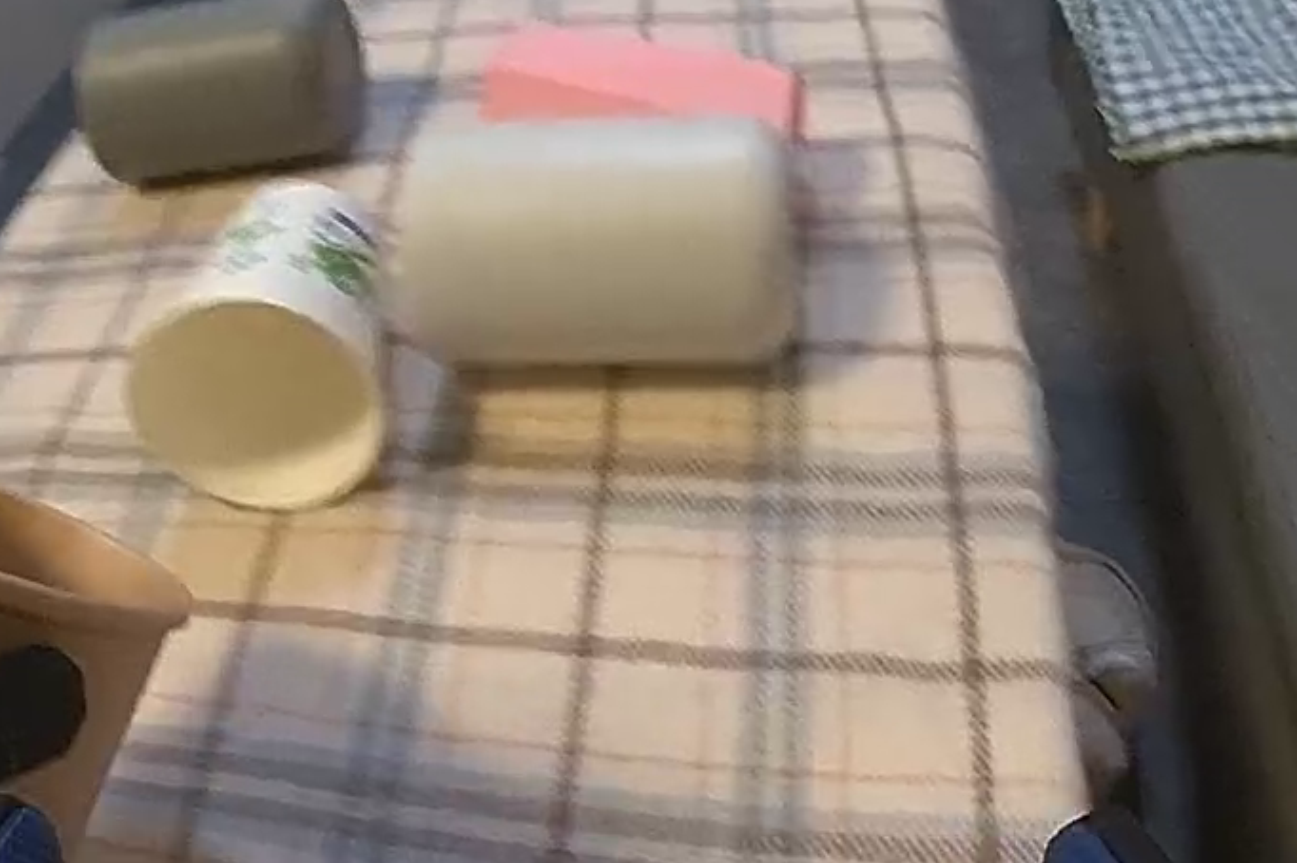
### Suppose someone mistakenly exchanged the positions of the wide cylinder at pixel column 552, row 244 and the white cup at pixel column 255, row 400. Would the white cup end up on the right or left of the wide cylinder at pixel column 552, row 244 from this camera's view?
Right

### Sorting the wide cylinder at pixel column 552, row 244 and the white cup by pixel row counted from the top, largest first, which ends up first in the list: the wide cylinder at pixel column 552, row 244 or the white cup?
The white cup

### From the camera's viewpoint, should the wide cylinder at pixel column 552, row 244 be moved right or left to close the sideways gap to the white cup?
Left

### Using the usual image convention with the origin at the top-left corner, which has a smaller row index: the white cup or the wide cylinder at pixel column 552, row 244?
The wide cylinder

